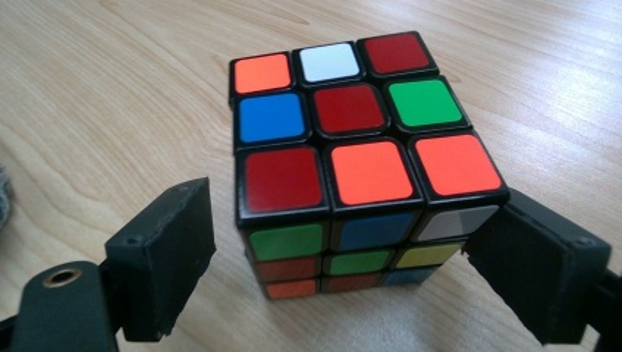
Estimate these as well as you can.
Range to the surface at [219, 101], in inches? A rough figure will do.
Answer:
~6in
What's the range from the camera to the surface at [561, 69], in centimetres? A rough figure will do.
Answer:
~17cm
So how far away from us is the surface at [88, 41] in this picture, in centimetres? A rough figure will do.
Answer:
~20cm
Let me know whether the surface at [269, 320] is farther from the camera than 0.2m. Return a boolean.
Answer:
false
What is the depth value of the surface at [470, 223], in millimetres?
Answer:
~61mm
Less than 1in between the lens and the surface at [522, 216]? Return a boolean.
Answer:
false
